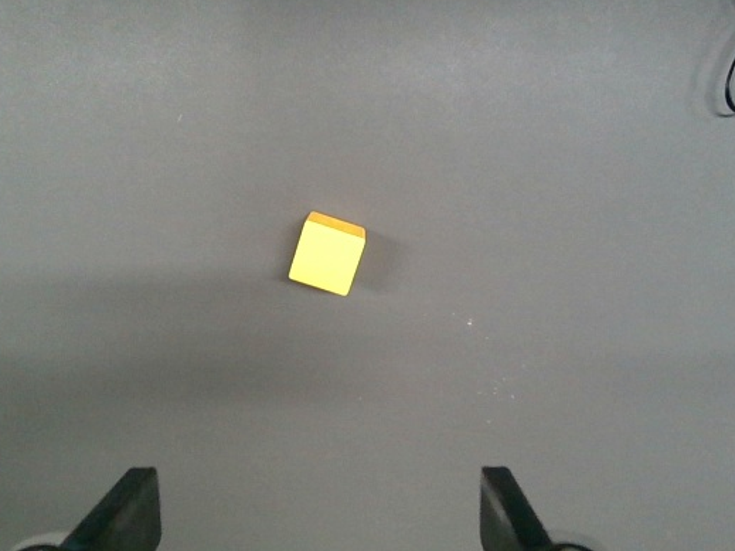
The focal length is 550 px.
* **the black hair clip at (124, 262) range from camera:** Not in this picture.
* **block visible:** True.
